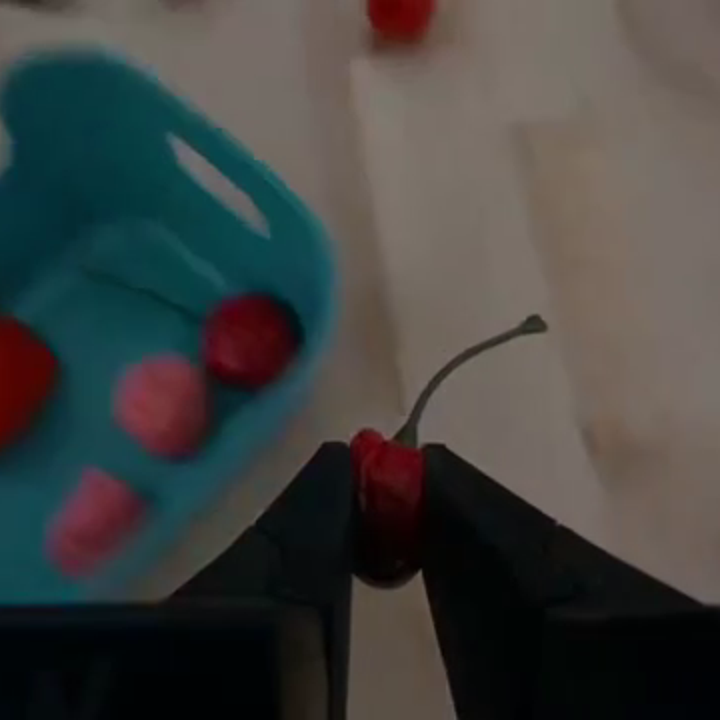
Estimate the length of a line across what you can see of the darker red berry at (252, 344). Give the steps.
True size: about 2.4 cm
Edge pixels: (252, 297), (252, 391)
Size in pixels = 391 - 297 = 94 px
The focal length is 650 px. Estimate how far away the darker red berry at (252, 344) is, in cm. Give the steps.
Distance from the camera = focal length * true size / size in pixels = 650 * 2.4 / 94 = 16.6 cm
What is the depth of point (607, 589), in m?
0.061
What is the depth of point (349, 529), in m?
0.078
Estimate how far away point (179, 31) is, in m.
0.225
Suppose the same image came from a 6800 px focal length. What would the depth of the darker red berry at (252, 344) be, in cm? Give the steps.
Distance from the camera = focal length * true size / size in pixels = 6800 * 2.4 / 94 = 173.6 cm
